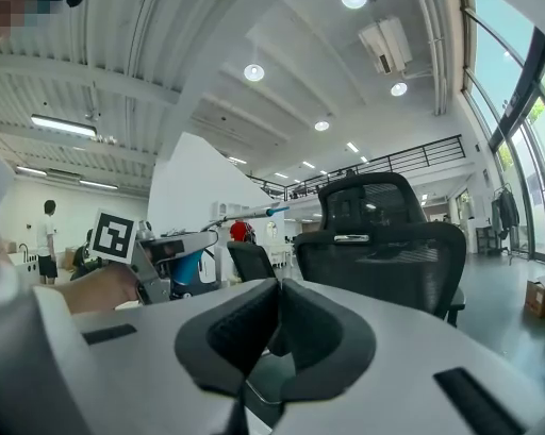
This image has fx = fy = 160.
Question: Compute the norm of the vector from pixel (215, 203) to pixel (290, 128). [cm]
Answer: 445.6

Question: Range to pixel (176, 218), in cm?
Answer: 293.1

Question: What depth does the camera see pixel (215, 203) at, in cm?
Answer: 383.8

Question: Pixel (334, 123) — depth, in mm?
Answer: 5291

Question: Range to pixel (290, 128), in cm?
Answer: 591.1

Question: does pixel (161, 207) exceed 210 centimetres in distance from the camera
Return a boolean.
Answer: true

